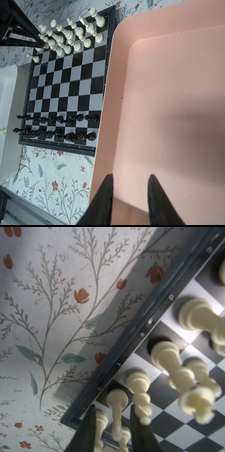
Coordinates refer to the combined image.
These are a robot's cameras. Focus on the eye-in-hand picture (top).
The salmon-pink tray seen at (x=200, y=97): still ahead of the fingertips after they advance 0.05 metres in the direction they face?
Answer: yes
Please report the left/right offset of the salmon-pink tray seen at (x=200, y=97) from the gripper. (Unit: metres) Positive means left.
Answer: -0.093
